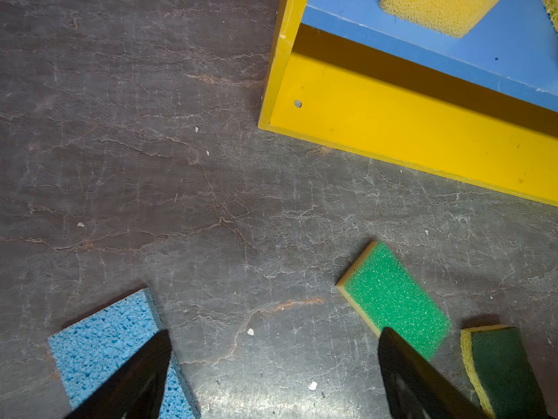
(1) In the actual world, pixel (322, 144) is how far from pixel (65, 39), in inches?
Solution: approximately 12.2 in
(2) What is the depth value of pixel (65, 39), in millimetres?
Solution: approximately 253 mm
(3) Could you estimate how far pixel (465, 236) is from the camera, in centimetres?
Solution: approximately 31.6 cm
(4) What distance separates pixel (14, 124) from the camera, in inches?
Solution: approximately 8.8 in
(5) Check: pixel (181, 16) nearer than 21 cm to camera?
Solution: nope
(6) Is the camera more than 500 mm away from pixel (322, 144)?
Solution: nope
